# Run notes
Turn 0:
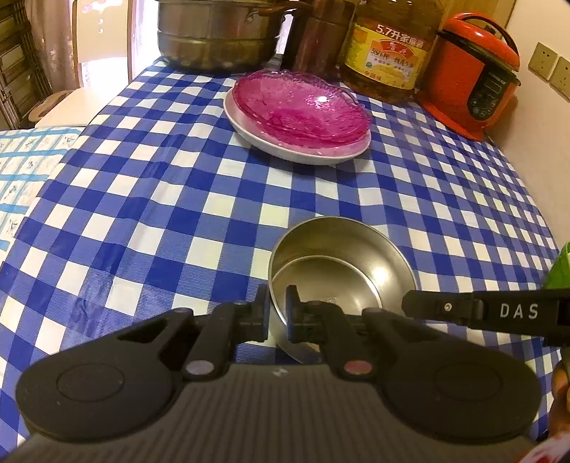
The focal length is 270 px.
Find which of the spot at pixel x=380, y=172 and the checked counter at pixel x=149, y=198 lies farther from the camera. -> spot at pixel x=380, y=172
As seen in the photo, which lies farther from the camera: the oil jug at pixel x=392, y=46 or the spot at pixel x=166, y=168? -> oil jug at pixel x=392, y=46
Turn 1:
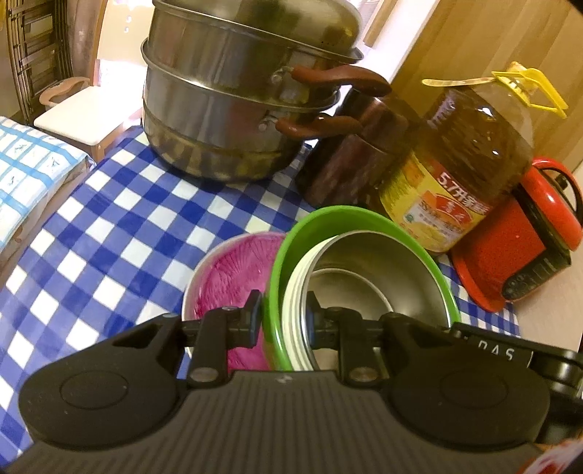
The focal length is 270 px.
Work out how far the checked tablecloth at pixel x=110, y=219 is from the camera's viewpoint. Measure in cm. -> 27.1
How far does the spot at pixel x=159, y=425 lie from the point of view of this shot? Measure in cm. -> 4.1
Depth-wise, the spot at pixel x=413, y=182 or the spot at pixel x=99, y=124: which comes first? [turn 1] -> spot at pixel x=413, y=182
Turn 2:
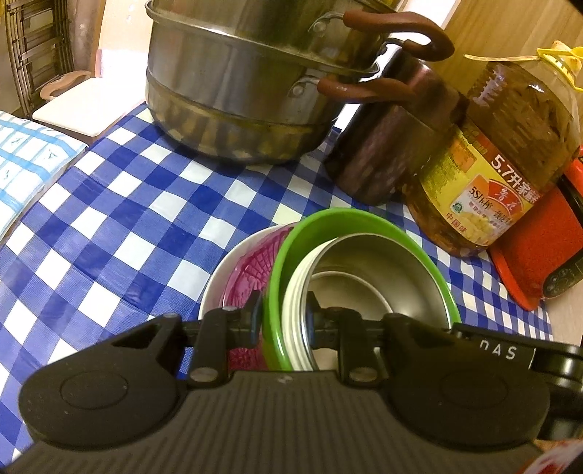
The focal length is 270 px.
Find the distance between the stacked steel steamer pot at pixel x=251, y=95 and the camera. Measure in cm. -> 21.6
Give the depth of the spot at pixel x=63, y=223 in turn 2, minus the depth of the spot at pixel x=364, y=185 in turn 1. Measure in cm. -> -20.0
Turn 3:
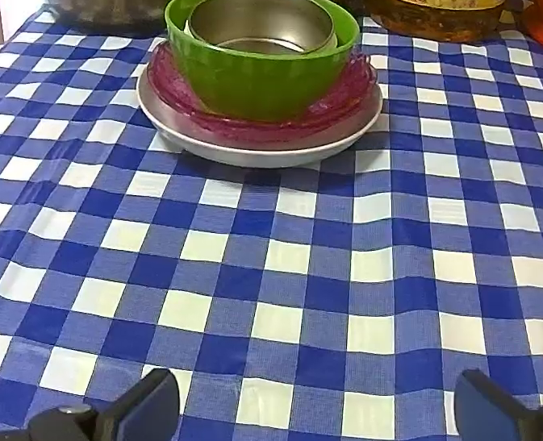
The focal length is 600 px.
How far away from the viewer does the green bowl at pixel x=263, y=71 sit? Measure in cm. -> 39.9
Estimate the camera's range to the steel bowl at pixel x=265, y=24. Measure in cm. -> 48.9
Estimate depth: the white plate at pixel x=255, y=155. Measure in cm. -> 41.6
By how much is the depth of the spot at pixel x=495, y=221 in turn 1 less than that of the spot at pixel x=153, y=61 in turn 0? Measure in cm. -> 7.5
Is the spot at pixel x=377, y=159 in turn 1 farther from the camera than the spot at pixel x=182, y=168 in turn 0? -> yes
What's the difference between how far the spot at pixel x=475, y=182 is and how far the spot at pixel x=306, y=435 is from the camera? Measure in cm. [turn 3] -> 15.2
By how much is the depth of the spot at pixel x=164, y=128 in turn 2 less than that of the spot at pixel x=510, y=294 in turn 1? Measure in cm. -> 7.4
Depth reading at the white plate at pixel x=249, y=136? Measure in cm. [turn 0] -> 27.6
